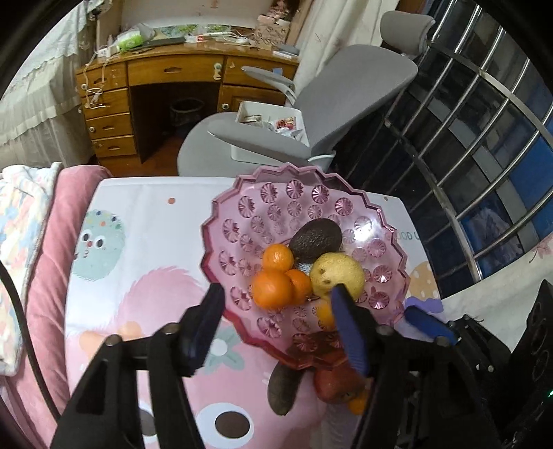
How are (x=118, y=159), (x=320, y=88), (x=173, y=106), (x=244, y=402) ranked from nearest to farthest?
(x=244, y=402) → (x=320, y=88) → (x=118, y=159) → (x=173, y=106)

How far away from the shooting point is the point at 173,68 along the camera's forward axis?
0.681 metres

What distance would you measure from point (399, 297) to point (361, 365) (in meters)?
0.216

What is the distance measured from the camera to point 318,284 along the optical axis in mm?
247

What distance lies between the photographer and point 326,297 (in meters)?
0.250

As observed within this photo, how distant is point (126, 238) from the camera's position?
25.3cm

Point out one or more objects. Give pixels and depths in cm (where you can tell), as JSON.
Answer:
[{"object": "grey office chair", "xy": [346, 104], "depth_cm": 46.0}, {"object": "barred window", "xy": [484, 155]}, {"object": "printed cartoon cloth", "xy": [138, 276], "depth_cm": 23.4}, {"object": "pink cut-glass bowl", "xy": [377, 214]}, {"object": "wooden desk", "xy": [173, 86], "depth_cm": 107.6}, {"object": "yellow pear", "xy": [337, 275], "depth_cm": 23.5}]

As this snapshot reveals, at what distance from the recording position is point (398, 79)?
0.316 m

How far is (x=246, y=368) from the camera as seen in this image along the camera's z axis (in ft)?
0.705

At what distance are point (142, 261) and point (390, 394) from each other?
0.967 feet

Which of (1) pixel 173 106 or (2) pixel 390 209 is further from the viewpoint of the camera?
(1) pixel 173 106

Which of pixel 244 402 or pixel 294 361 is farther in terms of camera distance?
pixel 244 402

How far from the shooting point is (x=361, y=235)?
0.319 m

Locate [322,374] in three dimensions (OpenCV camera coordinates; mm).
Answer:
(52, 154, 192)

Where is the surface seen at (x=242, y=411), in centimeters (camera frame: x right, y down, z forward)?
(-3.8, 20.9, 18.3)

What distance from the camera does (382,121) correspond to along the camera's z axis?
66.5 centimetres

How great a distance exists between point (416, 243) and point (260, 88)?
96.6cm

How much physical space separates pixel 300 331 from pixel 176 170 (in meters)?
1.249
